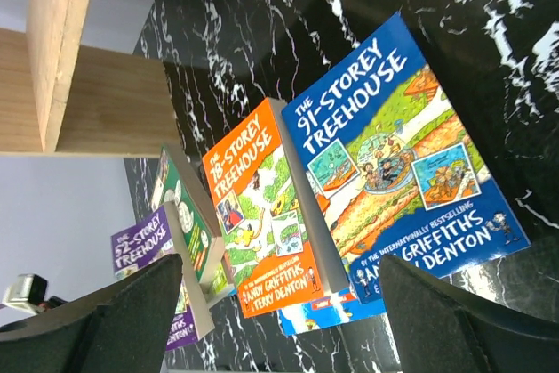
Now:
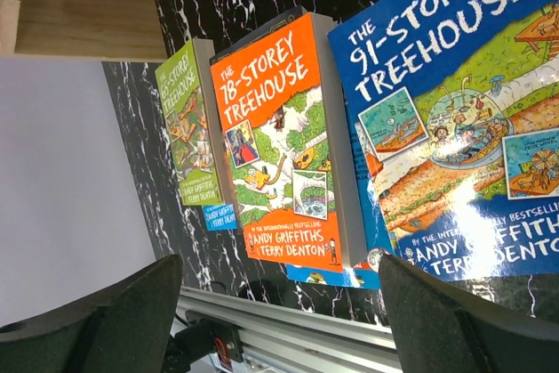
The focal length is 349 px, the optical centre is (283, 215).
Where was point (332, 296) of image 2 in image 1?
[331, 350]
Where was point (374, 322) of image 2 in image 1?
[373, 371]
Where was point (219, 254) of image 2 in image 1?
[223, 326]
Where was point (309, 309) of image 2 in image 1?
[310, 370]
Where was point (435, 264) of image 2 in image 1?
hidden
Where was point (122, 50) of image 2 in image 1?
[143, 148]
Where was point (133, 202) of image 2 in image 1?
hidden
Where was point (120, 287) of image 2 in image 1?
on the gripper
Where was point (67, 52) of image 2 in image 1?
[96, 147]
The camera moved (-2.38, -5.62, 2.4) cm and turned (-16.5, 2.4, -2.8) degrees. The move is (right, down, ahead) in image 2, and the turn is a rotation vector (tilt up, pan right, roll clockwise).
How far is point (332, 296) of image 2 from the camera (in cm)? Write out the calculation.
Same point in image 1: (331, 350)
Lens distortion: small
With the camera's turn undone = (331, 350) rotated by (16.5, -2.4, 2.8) degrees = (310, 245)
Shift in y = 245 - 296 = -51 px
Pixels from centre = 245 - 215 = 30 px
Depth = (focal length * move down - pixels from centre * move ahead) / shift = (349 * (-5.62) - 30 * 2.4) / (-51) = (-1961.38 - 72) / (-51) = -2033.38 / (-51) = 39.9 cm
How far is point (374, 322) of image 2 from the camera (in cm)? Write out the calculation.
Same point in image 1: (373, 371)
Lens distortion: small
With the camera's turn undone = (373, 371) rotated by (16.5, -2.4, 2.8) degrees = (346, 264)
Shift in y = 264 - 322 = -58 px
Pixels from centre = 264 - 215 = 49 px
Depth = (focal length * move down - pixels from centre * move ahead) / shift = (349 * (-5.62) - 49 * 2.4) / (-58) = (-1961.38 - 117.6) / (-58) = -2078.98 / (-58) = 35.8 cm
